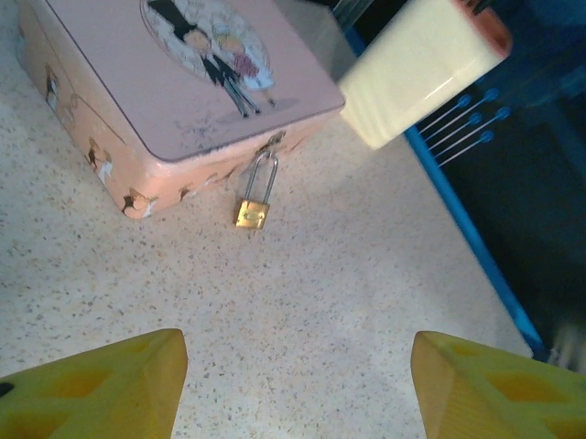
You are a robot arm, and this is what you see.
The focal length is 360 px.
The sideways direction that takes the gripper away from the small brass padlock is right.
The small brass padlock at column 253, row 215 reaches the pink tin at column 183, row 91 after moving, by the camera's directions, 0.04 m left, 0.09 m up and 0.07 m back.
